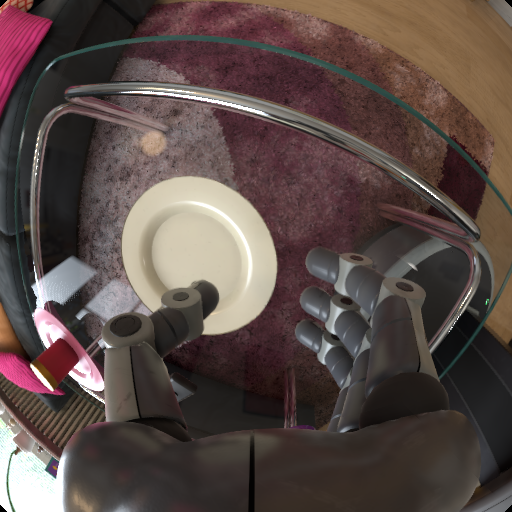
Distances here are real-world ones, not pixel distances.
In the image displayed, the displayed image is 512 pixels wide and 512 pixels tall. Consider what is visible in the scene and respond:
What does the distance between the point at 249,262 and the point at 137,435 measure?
0.180 meters

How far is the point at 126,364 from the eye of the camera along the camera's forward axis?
6.7 cm

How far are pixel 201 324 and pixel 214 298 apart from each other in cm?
2.2

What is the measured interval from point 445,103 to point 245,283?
0.958 m

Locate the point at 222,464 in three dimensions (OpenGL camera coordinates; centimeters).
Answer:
(-0.5, -3.0, -2.0)

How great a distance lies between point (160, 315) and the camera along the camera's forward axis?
10.5cm

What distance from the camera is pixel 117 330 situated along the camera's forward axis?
0.275 feet

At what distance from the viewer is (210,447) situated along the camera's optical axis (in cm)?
2.5

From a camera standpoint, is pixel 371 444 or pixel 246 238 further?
pixel 246 238

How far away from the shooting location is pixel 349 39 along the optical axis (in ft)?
1.353

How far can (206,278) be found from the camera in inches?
8.92

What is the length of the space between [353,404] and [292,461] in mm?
61

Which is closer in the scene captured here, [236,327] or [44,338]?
[236,327]

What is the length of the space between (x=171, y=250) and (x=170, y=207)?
4.9 centimetres

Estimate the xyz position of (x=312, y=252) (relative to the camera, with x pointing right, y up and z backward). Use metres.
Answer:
(0.038, 0.002, -0.140)

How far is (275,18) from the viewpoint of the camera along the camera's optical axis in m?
0.409

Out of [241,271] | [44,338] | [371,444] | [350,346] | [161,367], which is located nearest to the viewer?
[371,444]

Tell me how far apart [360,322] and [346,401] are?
0.050m

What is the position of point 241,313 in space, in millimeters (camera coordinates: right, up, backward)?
(-15, -61, -223)

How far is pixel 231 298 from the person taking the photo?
0.742ft

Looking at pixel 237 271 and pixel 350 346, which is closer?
pixel 350 346

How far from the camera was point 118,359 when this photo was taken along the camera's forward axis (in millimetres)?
69

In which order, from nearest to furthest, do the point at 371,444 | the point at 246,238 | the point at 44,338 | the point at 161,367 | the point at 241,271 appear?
the point at 371,444
the point at 161,367
the point at 246,238
the point at 241,271
the point at 44,338
